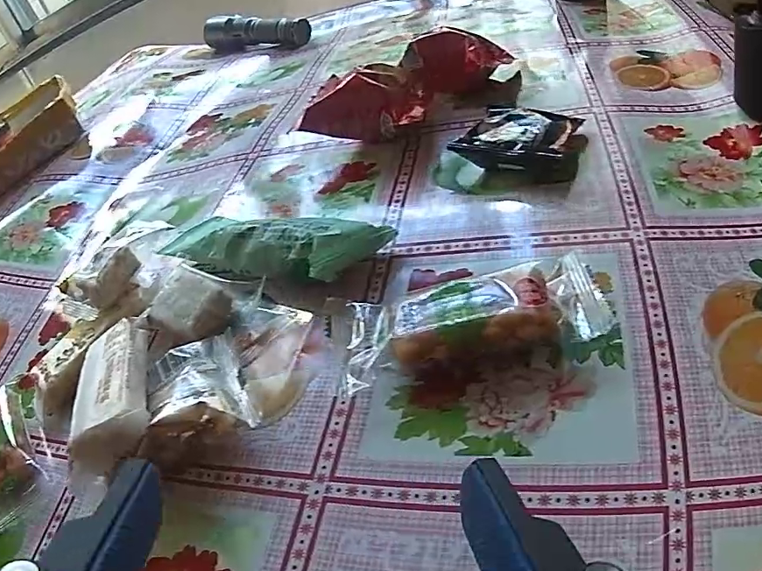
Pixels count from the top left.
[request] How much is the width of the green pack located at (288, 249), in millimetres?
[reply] It's about 31 millimetres across.
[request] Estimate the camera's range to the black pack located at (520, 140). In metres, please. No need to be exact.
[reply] Looks like 0.25 metres.
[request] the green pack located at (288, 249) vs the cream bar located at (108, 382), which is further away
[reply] Looks like the green pack.
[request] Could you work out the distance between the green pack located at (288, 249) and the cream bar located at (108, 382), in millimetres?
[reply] It comes to 103 millimetres.
